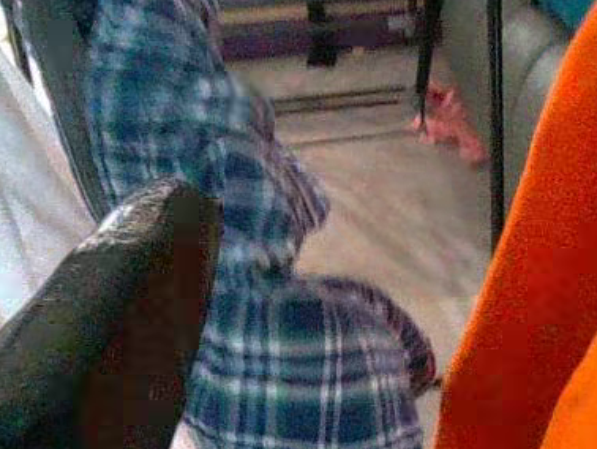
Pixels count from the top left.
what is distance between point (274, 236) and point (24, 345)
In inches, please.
Roughly 7.6 in
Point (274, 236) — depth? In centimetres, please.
Roughly 25.9 cm
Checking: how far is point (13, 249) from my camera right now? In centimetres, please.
Roughly 38.1 cm
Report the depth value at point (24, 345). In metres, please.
Roughly 0.066 m
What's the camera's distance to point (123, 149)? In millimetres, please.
Roughly 275 mm
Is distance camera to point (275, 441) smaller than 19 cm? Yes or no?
No
